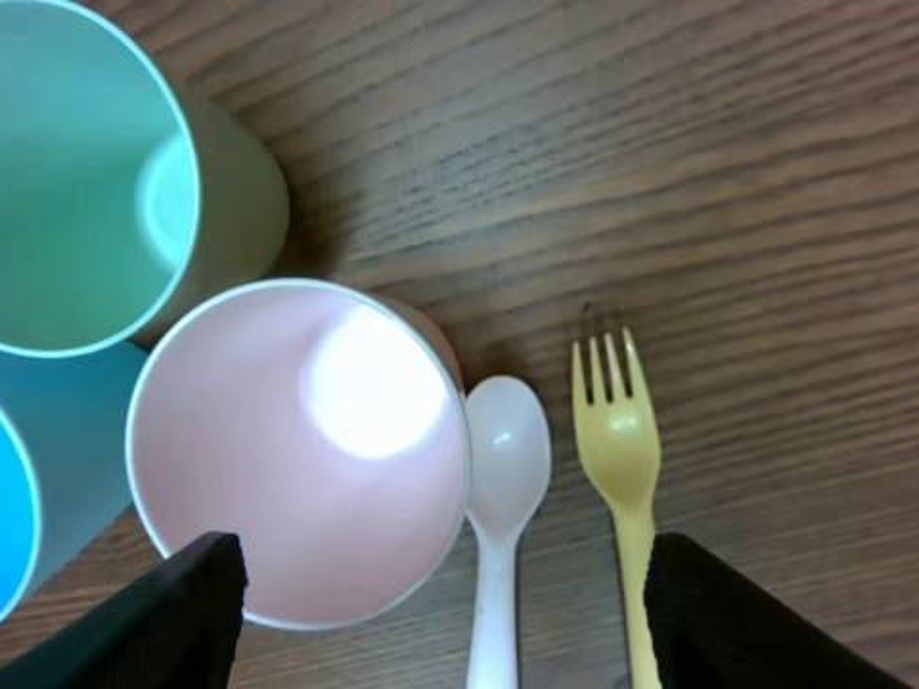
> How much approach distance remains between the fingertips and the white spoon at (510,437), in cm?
9.6 cm
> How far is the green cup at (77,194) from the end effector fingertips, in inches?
6.5 in
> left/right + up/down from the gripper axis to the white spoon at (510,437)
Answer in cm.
2.3 cm right, 3.9 cm down
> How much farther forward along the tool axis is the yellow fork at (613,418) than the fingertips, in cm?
9.8 cm
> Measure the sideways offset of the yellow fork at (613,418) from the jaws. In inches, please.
2.2 in right
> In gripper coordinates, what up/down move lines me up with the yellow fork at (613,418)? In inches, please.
1.3 in down
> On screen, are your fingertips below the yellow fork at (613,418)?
yes
